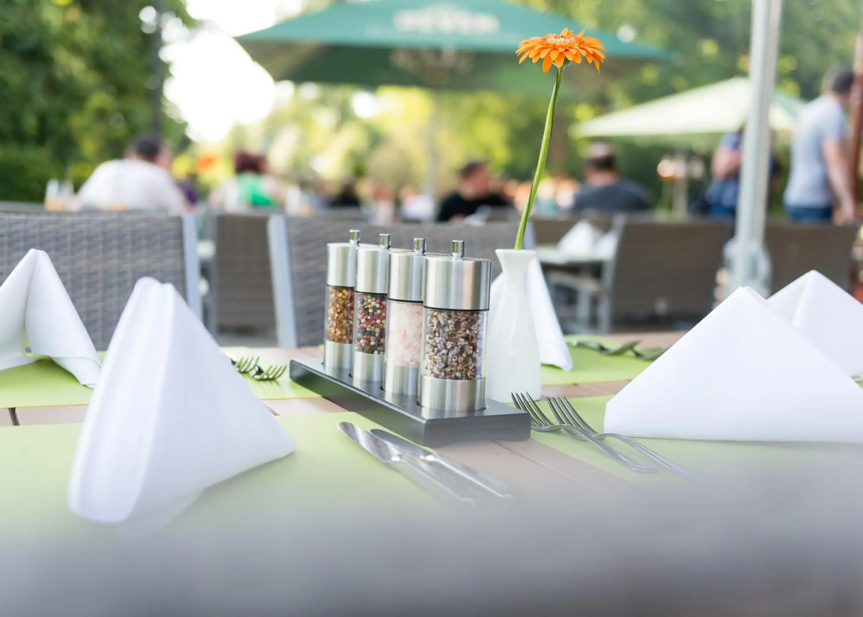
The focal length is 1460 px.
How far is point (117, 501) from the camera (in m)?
1.110
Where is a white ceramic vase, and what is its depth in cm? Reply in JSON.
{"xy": [513, 335], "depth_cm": 149.3}
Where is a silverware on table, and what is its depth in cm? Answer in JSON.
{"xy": [633, 443], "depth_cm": 131.1}
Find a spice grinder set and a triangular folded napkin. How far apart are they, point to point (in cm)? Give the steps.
Spice grinder set: at (408, 321), depth ≈ 141.7 cm
Triangular folded napkin: at (165, 417), depth ≈ 117.3 cm
Offset across the image ≈ 20.6 cm
Depth offset = 141.7 − 117.3 = 24.4 cm
Straight-line distance = √(offset across the image² + depth offset²) = √(20.6² + 24.4²) = 31.9 cm
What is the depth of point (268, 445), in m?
1.257
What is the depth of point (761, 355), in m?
1.398
